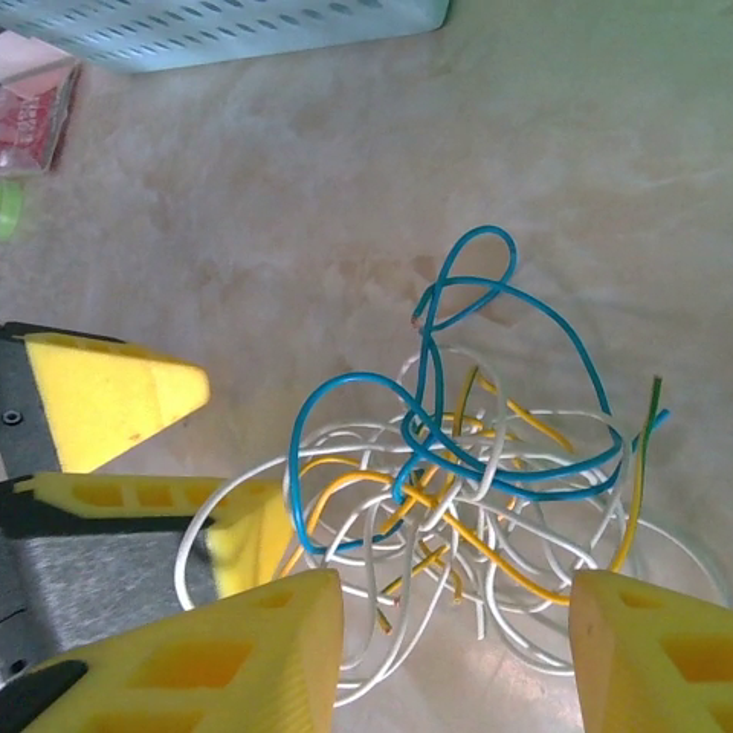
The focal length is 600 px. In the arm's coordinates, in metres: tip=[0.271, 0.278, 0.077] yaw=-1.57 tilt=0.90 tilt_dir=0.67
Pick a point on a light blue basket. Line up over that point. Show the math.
Light blue basket: pixel (129, 37)
Where the gripper would land: (622, 565)
Gap right in the image ≈ -0.212 m
Gap up in the image ≈ 0.232 m
Image right, in the arm's axes = (cos(yaw), sin(yaw)) = (cos(-1.57), sin(-1.57)) = (0.001, -1.000)
Image up, in the arm's axes = (-sin(yaw), cos(yaw)) = (1.000, 0.001)
Move = gap right × image right + gap up × image up = -0.212 × (0.001, -1.000) + 0.232 × (1.000, 0.001) = (0.232, 0.212) m
New position = tip + move = (0.271, 0.278) + (0.232, 0.212) = (0.503, 0.490) m
Length of the move = √(0.232² + 0.212²) = 0.314 m
Already lined up (within 0.02 m)? 0.314 ≥ 0.02, so no
